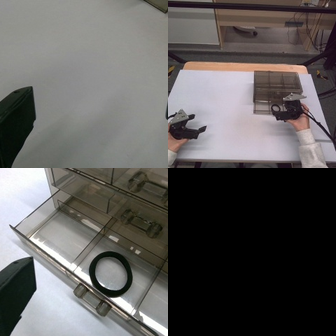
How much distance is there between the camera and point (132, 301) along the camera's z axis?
0.481 feet

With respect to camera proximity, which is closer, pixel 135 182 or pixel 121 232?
pixel 135 182

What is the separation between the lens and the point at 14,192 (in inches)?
9.37

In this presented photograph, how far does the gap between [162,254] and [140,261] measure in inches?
1.08

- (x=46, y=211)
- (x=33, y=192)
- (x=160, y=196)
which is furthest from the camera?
(x=33, y=192)

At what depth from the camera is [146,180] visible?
0.100 meters

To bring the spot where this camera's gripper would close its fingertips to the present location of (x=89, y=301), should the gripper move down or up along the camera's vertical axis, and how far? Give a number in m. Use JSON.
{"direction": "down", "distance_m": 0.041}

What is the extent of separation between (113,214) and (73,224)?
0.066 meters

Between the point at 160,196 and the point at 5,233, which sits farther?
the point at 5,233

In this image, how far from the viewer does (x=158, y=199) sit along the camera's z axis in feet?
0.324

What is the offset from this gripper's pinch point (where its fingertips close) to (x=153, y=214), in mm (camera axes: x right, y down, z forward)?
(42, -37, 8)

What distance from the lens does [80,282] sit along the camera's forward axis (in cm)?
14.2

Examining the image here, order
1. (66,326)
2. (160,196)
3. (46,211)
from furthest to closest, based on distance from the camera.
(46,211) → (66,326) → (160,196)

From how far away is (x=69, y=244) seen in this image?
184mm

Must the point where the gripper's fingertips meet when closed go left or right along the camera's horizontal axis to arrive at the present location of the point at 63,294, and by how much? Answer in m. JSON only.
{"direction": "left", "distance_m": 0.034}

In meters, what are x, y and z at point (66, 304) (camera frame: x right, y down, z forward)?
(-0.017, 0.051, 0.149)

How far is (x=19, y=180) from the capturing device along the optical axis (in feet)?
0.833

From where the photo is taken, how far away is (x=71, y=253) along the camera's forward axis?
0.178 m

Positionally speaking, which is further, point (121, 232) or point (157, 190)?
point (121, 232)

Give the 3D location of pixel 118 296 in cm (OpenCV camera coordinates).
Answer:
(3.5, 4.4, 15.0)

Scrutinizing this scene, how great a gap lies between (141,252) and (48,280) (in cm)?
10.4

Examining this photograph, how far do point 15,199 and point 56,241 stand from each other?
0.103 m

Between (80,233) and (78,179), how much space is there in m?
0.065

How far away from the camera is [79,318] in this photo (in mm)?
142

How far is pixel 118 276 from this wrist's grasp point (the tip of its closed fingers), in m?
0.057

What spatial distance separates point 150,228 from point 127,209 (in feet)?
0.088

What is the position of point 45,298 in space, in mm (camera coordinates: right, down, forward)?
(-38, 46, 153)
